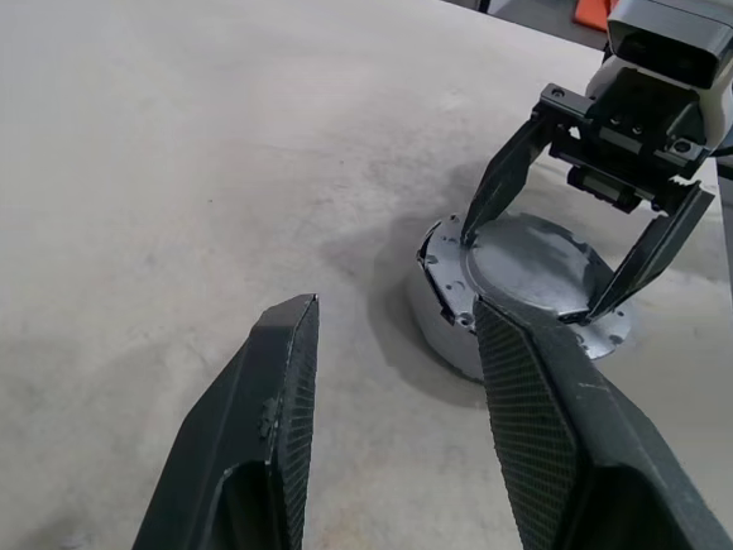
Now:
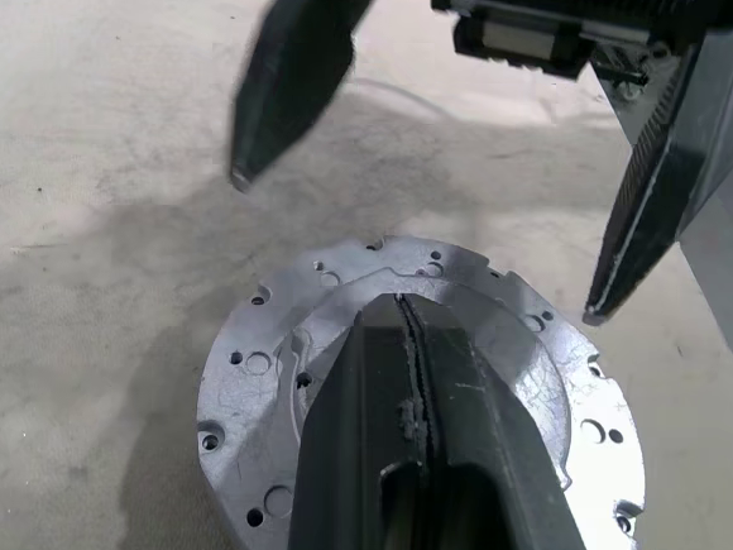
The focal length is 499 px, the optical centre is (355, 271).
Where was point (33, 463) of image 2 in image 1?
[333, 266]
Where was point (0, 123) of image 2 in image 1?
[323, 127]
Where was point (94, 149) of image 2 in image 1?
[368, 149]
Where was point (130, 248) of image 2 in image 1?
[382, 198]
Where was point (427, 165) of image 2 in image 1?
[561, 201]
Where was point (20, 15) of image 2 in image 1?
[334, 74]
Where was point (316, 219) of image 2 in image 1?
hidden
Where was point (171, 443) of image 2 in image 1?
[392, 278]
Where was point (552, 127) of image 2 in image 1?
hidden
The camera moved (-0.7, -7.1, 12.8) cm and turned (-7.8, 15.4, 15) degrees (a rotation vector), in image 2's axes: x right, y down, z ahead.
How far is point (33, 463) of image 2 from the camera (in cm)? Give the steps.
Same point in image 1: (333, 266)
Lens distortion: small
With the camera's turn undone = (333, 266) rotated by (7.8, -15.4, -15) degrees = (184, 221)
Disparity in y = 221 − 463 = -242 px
Pixels from centre = 221 − 271 = -50 px
Depth = (focal length × move down − pixels from centre × move ahead) ÷ disparity = (499 × (-7.1) − (-50) × 12.8) ÷ (-242) = (-3542.9 − (-640)) ÷ (-242) = -2902.9 ÷ (-242) = 12.0 cm
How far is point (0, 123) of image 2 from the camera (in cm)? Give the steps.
Same point in image 1: (323, 127)
Lens distortion: too large to triangulate
Depth by eye ≈ 19.2 cm
